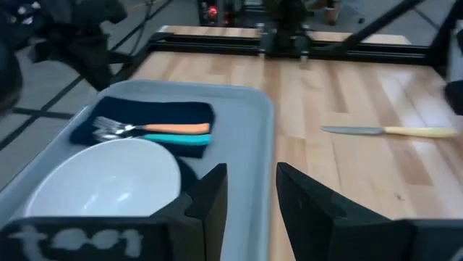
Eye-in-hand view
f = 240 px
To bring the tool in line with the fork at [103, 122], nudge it left.
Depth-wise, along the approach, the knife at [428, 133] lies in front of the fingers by 27.7cm.
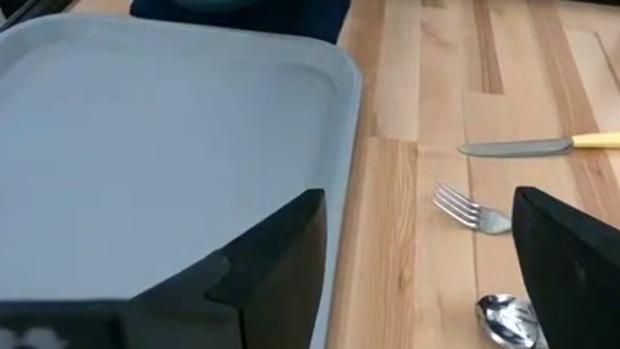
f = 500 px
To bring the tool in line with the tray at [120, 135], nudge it left.
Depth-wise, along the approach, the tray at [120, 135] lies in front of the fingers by 29.8cm.
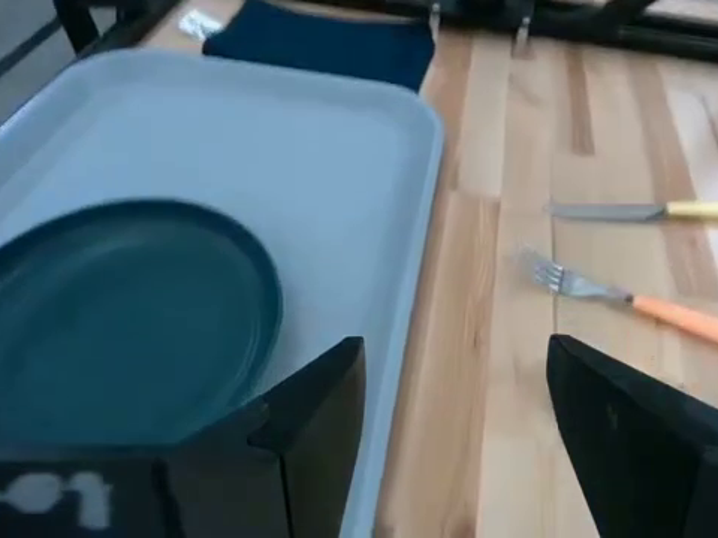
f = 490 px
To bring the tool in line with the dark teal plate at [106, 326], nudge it left.
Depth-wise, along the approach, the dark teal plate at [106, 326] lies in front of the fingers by 17.5cm.
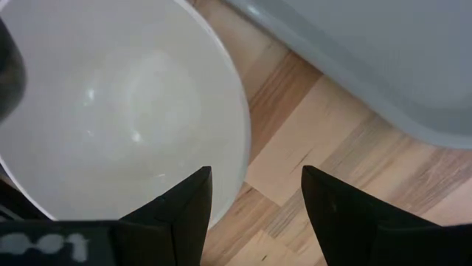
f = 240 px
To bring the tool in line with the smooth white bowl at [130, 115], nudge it left.
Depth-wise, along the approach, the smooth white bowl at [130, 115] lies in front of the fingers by 10.0cm.
